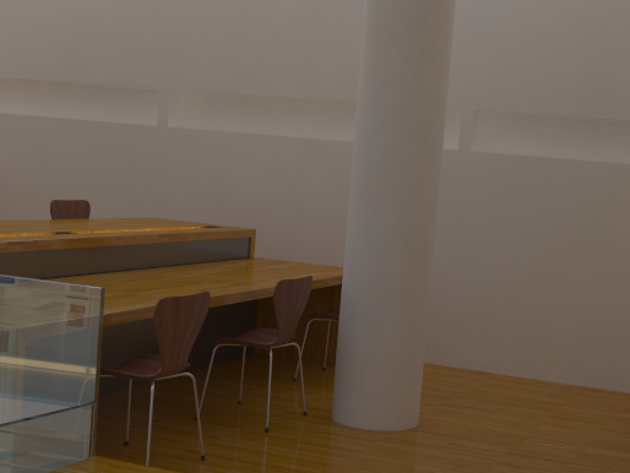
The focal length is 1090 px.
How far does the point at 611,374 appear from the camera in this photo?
647cm

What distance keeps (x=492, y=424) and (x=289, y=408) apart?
102 cm

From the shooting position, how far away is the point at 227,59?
295 inches

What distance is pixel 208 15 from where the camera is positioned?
754 centimetres

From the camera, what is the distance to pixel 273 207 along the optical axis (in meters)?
7.38

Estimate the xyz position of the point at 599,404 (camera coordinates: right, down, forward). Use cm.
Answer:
(162, 96, 603)

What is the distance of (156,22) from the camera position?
25.3 ft

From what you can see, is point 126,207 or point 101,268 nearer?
point 101,268

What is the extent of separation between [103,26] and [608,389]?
169 inches

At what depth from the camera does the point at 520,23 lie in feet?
21.8

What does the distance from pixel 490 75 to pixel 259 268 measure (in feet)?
6.30

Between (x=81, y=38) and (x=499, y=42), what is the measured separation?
10.1 ft

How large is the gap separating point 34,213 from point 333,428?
391 cm

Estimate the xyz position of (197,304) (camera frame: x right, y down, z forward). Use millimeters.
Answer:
(-448, 264, 4253)

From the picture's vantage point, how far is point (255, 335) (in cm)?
530

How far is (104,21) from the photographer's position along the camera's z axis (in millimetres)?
7888

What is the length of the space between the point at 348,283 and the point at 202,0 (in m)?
3.15

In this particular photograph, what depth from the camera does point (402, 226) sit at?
5.03 m

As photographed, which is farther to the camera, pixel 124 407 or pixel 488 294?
pixel 488 294

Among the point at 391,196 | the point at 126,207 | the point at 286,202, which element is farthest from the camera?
the point at 126,207

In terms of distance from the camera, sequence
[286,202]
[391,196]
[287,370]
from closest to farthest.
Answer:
[391,196]
[287,370]
[286,202]

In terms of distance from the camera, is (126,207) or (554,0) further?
(126,207)

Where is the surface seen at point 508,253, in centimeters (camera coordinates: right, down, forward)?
(121, 10, 672)
